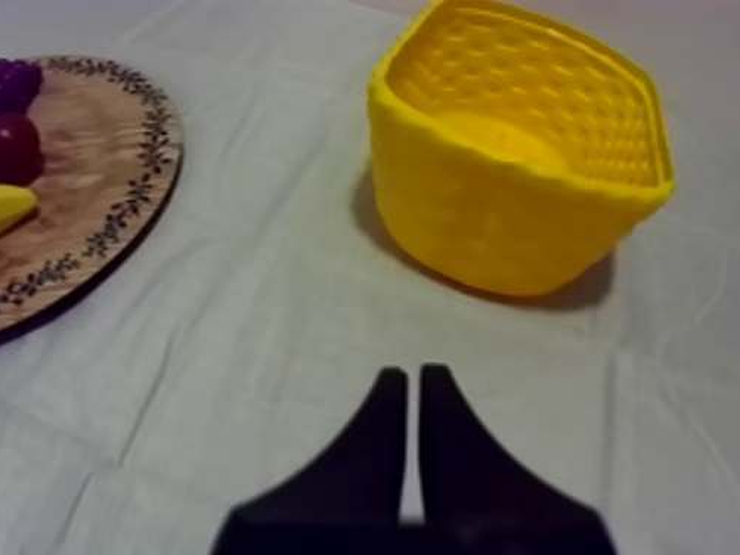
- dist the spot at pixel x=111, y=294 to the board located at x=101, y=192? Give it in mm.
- 81 millimeters
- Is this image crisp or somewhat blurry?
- It is somewhat blurry, with soft detail throughout.
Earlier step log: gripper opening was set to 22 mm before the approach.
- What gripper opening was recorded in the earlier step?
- The gripper opening was recorded as 22 mm.
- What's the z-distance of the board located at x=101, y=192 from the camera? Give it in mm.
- 344 millimeters
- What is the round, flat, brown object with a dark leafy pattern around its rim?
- It is a wooden board or platter.
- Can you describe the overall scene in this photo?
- A yellow woven-look basket sits on a pale, creased cloth, with nothing visible inside it. At the left edge is a round wooden board with a dark leafy border, holding red, purple and yellow items that look like toy fruit. Two dark gripper fingers reach in from the bottom.
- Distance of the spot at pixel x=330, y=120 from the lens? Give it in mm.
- 440 millimeters
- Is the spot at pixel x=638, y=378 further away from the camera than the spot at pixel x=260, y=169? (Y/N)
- N
